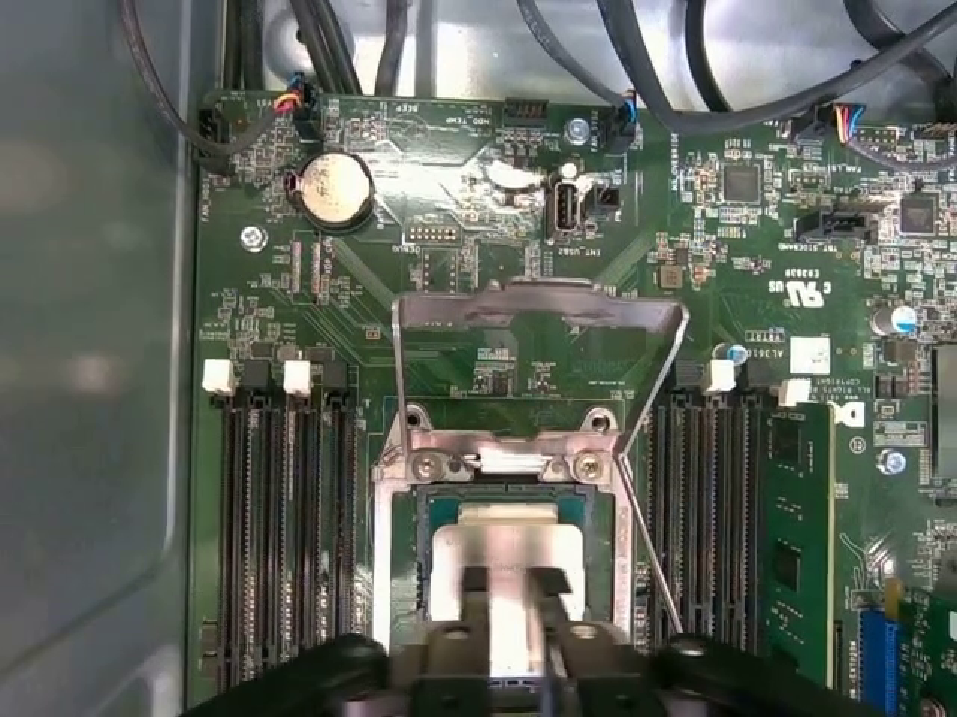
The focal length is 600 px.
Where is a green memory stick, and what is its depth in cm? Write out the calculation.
Position in the image: (793, 538)
Edges: (795, 662), (796, 406)
Apparent size = sqrt((796 - 795)**2 + (662 - 406)**2) = 256 px
Actual size ~ 7.0 cm
Distance from the camera = focal length * actual size / apparent size = 600 * 7.0 / 256 = 16.4 cm
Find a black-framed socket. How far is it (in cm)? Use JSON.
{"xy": [423, 556], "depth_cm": 17.0}
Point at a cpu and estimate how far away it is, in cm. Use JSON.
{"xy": [500, 541], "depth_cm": 16.8}
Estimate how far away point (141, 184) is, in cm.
14.5
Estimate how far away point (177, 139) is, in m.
0.16
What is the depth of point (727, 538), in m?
0.18
